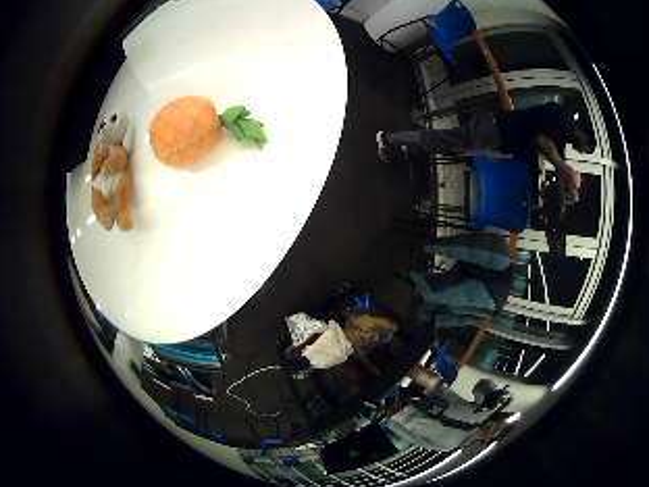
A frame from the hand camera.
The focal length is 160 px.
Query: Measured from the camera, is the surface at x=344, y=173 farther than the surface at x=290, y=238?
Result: Yes
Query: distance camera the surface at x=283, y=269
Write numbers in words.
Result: One hundred three centimetres
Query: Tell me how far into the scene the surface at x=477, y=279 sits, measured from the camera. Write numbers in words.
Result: Seventy centimetres
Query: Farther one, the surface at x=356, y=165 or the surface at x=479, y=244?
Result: The surface at x=356, y=165
